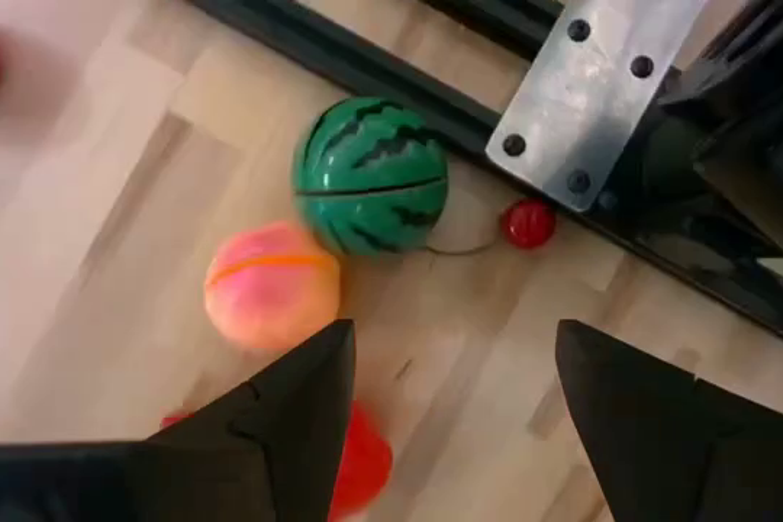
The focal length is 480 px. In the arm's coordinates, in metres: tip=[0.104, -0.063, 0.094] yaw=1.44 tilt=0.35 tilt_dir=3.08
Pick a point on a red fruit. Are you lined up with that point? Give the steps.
Red fruit: at (361, 457)
Going straight down, the gripper lands at: (453, 295)
Offset right in the image: about -0.037 m
Offset up in the image: about -0.062 m
Image right, in the arm's axes = (cos(yaw), sin(yaw)) = (cos(1.44), sin(1.44)) = (0.130, 0.991)
Image up, in the arm's axes = (-sin(yaw), cos(yaw)) = (-0.991, 0.130)
Move = offset right * image right + offset up * image up = -0.037 * (0.130, 0.991) + (-0.062) * (-0.991, 0.130) = (0.057, -0.045) m
New position = tip + move = (0.104, -0.063) + (0.057, -0.045) = (0.161, -0.108) m
Length of the move = sqrt(0.057^2 + (-0.045)^2) = 0.073 m
Lined up (within 0.02 m)? 0.073 >= 0.02, so no
